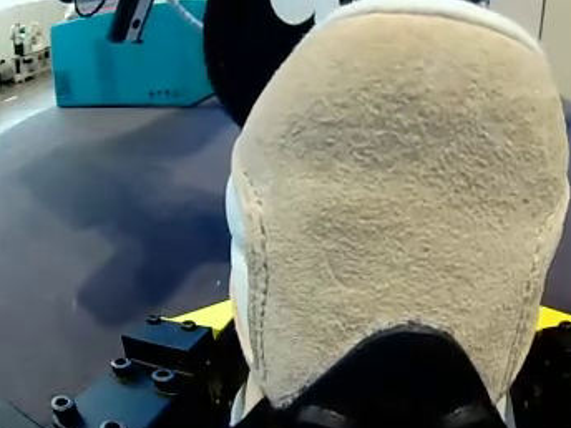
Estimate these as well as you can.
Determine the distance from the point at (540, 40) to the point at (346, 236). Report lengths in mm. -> 2319 mm.
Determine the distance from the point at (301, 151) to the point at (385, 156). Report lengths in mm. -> 15 mm.
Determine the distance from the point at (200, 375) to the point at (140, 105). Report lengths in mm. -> 465 mm.
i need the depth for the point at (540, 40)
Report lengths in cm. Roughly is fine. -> 151 cm.
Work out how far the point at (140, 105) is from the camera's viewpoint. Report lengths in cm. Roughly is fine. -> 46 cm.
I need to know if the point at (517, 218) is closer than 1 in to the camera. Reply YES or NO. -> NO.
